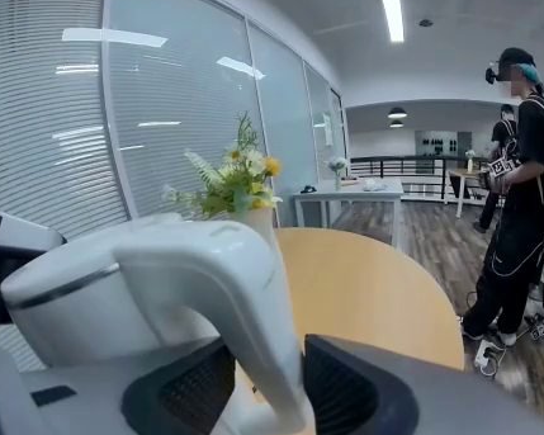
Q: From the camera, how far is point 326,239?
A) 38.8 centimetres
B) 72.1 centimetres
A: B)
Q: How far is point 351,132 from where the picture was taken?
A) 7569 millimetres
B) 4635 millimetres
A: B)
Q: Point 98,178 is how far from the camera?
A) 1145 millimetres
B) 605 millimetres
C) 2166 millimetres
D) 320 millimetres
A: B)
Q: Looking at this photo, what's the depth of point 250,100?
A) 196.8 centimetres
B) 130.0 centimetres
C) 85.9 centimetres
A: B)
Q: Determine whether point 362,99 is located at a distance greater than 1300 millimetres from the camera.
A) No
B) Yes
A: B)
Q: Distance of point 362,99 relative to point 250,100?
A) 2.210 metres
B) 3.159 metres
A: B)
